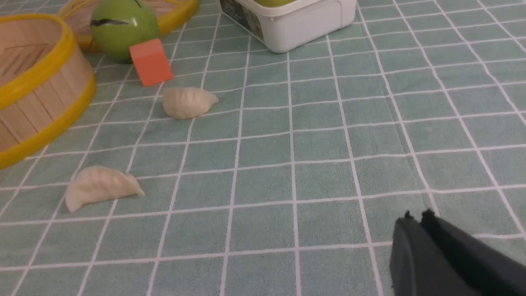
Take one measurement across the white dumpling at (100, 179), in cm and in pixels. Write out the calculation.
Real span ≈ 3.0 cm
Edges: (98, 165), (105, 200)
Span in pixels = √((105 − 98)² + (200 − 165)²) = 36 px
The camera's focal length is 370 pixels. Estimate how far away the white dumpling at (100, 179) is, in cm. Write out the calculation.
Depth = focal length × real span ÷ span in pixels = 370 × 3.0 ÷ 36 = 30.8 cm
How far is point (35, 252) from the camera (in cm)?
28.1
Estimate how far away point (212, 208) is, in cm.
28.8
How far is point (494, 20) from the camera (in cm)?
43.1
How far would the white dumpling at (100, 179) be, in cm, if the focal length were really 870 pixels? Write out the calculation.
Depth = focal length × real span ÷ span in pixels = 870 × 3.0 ÷ 36 = 72.5 cm
